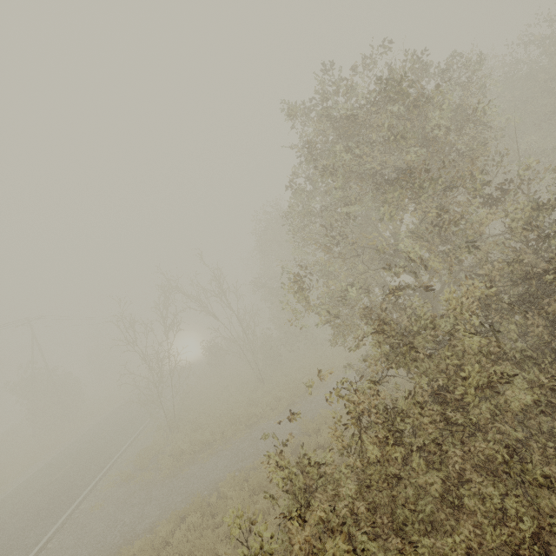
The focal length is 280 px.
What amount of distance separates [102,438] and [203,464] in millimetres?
12419

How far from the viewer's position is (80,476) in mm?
15664

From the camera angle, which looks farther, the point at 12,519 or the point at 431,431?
the point at 12,519

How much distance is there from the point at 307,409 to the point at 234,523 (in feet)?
41.1

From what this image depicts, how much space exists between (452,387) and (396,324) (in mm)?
1555

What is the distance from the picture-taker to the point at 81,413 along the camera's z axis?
32.9 metres

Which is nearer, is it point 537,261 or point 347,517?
point 347,517

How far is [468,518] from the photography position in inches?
192

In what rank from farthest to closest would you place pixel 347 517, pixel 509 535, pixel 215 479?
pixel 215 479 → pixel 509 535 → pixel 347 517

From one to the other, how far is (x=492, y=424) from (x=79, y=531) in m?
15.4

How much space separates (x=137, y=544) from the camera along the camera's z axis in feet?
29.5

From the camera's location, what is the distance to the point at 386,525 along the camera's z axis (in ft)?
18.2

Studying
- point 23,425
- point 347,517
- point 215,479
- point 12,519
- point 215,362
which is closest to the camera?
point 347,517

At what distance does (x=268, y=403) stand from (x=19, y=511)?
1340 cm

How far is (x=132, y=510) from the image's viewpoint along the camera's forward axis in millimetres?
11461

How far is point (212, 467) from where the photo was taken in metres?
12.8

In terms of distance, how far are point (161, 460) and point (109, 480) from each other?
2.81 meters

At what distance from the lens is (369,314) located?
754 centimetres

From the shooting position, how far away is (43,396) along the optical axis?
28844 millimetres

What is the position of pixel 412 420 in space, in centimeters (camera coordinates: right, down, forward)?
(237, 251, 491)

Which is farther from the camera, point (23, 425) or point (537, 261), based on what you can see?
point (23, 425)
